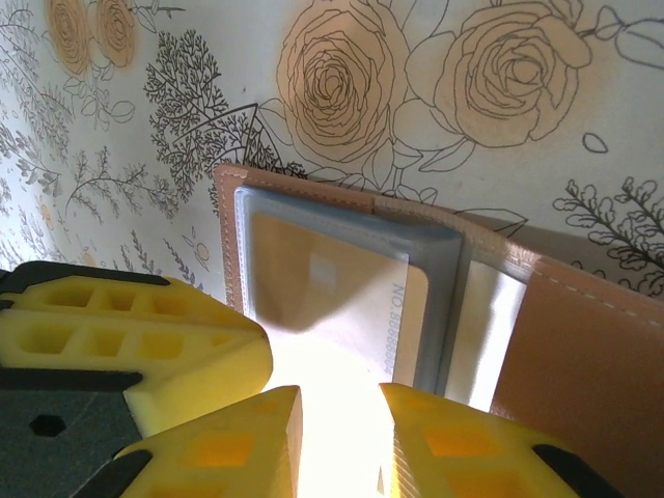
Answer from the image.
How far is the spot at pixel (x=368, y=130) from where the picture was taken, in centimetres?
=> The depth is 9.9 cm.
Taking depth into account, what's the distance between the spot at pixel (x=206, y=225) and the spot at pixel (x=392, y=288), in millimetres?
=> 90 mm or so.
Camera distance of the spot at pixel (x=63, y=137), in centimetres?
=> The camera is 21.1 cm from the spot at pixel (x=63, y=137).
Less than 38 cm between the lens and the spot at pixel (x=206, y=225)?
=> yes
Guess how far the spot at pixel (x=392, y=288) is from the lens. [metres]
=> Estimated at 0.091 m.
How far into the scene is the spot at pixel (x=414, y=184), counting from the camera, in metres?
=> Roughly 0.096 m.
